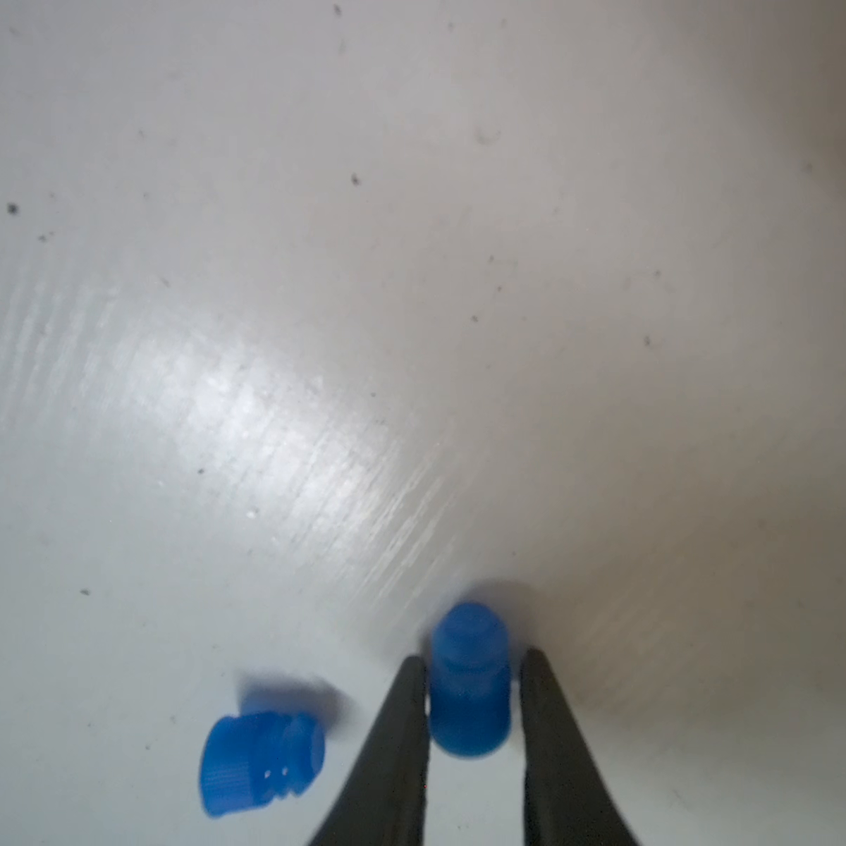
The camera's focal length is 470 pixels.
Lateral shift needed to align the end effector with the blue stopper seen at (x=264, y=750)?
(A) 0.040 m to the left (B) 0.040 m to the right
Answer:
A
